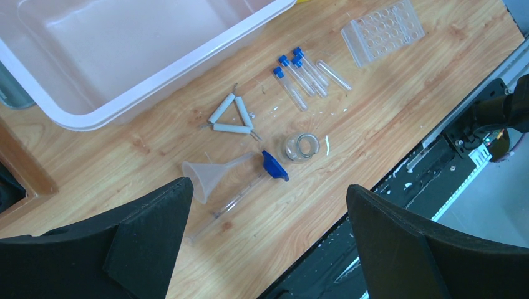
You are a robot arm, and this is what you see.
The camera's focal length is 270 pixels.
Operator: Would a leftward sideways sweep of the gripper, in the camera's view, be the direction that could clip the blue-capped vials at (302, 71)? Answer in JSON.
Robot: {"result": "no"}
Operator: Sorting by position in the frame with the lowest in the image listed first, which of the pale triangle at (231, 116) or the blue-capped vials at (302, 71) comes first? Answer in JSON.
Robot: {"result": "the pale triangle"}
